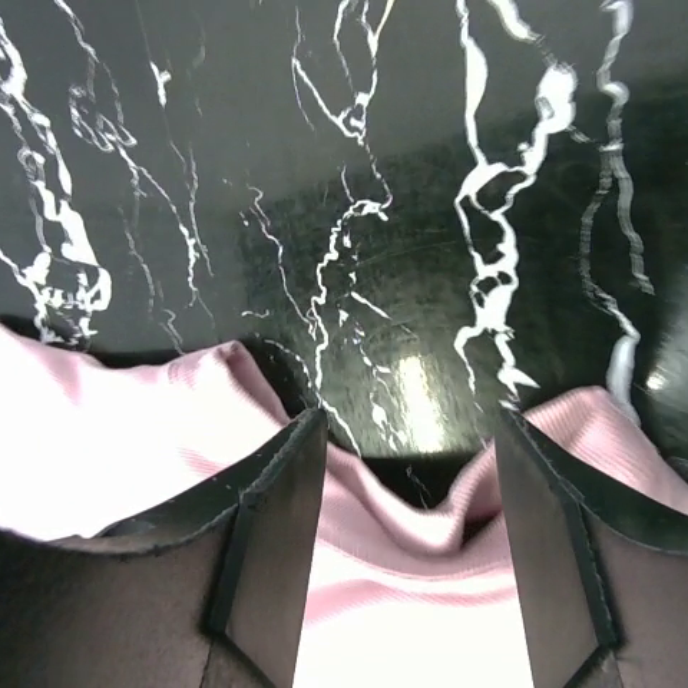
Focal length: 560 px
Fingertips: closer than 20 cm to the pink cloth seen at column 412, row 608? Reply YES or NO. YES
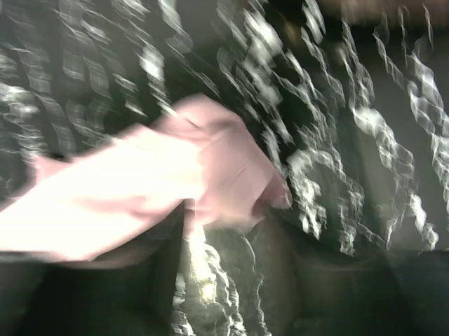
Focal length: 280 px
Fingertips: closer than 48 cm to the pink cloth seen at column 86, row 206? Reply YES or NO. YES
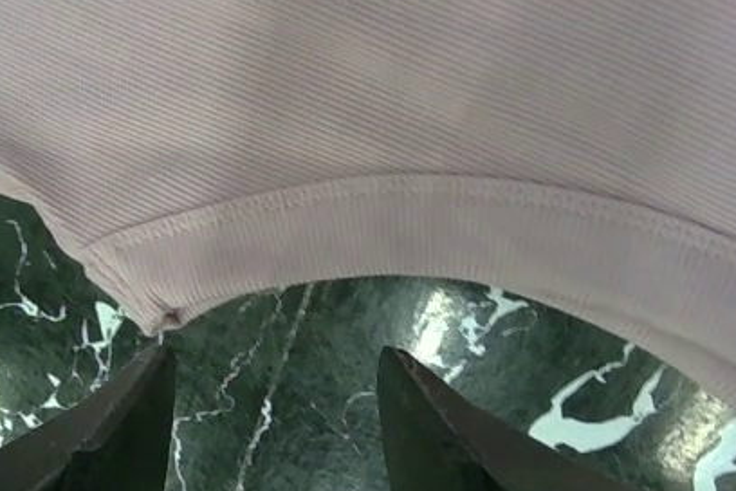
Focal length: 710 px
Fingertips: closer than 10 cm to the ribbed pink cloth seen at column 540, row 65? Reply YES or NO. YES
